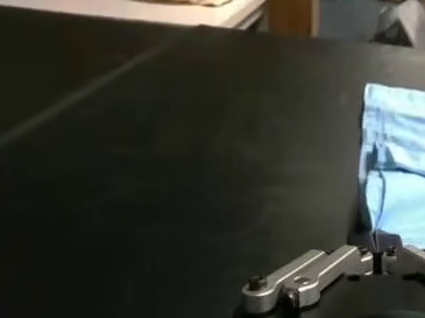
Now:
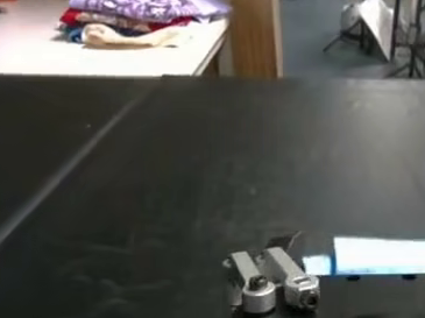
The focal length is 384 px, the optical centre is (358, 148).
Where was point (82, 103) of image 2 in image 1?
[118, 38]
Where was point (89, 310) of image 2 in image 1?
[96, 198]
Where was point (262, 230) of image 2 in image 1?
[283, 154]
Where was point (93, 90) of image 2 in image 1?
[130, 30]
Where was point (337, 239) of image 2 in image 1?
[362, 169]
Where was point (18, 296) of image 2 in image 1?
[28, 178]
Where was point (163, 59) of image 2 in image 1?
[201, 16]
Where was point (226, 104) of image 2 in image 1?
[259, 52]
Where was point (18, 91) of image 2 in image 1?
[59, 24]
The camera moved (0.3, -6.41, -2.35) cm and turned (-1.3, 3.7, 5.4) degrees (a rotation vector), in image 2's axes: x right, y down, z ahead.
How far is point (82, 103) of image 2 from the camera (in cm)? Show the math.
In image 1: (118, 38)
Lens distortion: small
Without the rotation = (118, 38) rotated by (1.3, -3.7, -5.4) degrees = (70, 49)
Disparity in y = 49 - 103 = -54 px
Pixels from centre = 49 - 148 = -99 px
Depth = (focal length × move down - pixels from centre × move ahead) / disparity = (384 × (-6.41) - (-99) × (-2.35)) / (-54) = (-2461.44 - 232.65) / (-54) = -2694.09 / (-54) = 49.9 cm
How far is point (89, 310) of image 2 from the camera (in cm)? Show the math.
In image 1: (96, 198)
Lens distortion: small
Without the rotation = (96, 198) rotated by (1.3, -3.7, -5.4) degrees = (65, 218)
Disparity in y = 218 - 310 = -92 px
Pixels from centre = 218 - 148 = 70 px
Depth = (focal length × move down - pixels from centre × move ahead) / disparity = (384 × (-6.41) - 70 × (-2.35)) / (-92) = (-2461.44 - (-164.5)) / (-92) = -2296.94 / (-92) = 25.0 cm
